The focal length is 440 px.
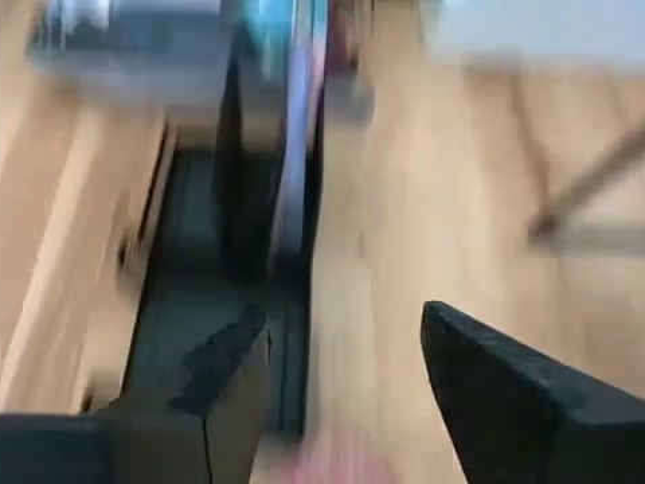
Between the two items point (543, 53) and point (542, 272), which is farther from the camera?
point (543, 53)

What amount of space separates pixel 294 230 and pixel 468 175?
148 mm

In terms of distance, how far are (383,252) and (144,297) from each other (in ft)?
0.532

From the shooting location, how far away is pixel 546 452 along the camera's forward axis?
0.062 m

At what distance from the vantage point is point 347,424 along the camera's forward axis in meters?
0.254

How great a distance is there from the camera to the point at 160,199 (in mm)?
308

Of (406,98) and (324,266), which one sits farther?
(406,98)

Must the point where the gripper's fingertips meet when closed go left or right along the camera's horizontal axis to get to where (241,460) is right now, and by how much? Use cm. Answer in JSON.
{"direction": "left", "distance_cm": 2.0}

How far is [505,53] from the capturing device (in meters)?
0.370

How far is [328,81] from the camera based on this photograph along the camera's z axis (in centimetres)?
33.1

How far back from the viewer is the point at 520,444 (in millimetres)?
67

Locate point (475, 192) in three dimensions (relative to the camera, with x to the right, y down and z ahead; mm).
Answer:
(114, -37, 331)

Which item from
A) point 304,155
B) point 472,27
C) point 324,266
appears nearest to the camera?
point 304,155

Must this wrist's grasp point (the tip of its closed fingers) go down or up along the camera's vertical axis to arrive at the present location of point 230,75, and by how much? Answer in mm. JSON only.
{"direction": "up", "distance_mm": 139}

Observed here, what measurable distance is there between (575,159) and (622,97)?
91 millimetres

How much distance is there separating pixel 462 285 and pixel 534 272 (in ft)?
0.174

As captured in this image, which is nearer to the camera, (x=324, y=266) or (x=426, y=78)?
(x=324, y=266)

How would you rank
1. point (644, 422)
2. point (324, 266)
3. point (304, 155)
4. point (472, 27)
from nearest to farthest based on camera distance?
point (644, 422) < point (304, 155) < point (324, 266) < point (472, 27)

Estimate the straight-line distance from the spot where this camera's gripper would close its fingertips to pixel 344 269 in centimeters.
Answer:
18.7

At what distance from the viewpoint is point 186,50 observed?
322 millimetres

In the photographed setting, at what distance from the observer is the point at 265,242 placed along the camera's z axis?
29.8cm

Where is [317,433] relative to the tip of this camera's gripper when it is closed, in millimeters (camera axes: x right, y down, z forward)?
(-9, 92, 141)

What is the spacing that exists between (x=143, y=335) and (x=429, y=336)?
8.53 inches

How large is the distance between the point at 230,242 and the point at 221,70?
128 millimetres

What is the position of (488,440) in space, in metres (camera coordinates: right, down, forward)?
(0.029, 0.034, 0.076)

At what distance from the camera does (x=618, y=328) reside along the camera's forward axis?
0.294 metres

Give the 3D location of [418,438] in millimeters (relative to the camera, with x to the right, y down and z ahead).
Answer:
(55, 114, 254)
